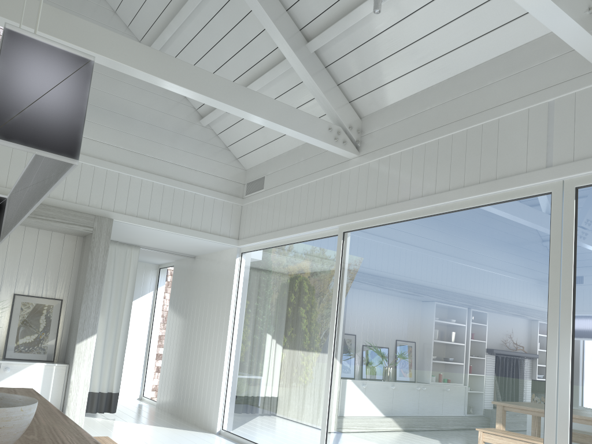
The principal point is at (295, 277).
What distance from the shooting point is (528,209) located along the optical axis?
3.44 metres

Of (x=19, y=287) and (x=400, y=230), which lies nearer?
(x=400, y=230)

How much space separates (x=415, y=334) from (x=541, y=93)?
194cm

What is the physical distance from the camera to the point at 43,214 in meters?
5.33

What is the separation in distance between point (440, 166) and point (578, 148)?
3.58 ft

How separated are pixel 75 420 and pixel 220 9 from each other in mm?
4501

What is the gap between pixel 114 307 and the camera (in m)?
7.07

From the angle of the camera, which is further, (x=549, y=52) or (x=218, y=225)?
(x=218, y=225)

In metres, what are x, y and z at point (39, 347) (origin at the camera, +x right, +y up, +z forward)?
(-2.82, -0.76, 5.59)

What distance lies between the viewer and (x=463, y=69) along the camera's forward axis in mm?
4029

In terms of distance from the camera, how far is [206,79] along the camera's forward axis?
4.04 m

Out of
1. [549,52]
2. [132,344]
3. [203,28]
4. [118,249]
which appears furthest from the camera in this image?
[132,344]

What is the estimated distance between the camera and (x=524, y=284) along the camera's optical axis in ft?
11.1

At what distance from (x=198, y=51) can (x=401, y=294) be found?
11.8ft

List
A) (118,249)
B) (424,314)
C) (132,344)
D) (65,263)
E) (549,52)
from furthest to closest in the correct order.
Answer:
(132,344) > (118,249) > (65,263) > (424,314) > (549,52)

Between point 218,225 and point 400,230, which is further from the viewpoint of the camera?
point 218,225

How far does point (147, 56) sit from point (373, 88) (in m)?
2.02

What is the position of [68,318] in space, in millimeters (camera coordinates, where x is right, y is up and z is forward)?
(-2600, -467, 5824)

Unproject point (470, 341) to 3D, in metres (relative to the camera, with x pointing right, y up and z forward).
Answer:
(1.25, -0.46, 3.65)

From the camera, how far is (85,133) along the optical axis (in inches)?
224

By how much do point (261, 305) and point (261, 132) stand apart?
2070mm

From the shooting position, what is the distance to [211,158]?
21.6 ft

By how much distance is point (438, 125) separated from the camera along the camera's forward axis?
4.17m
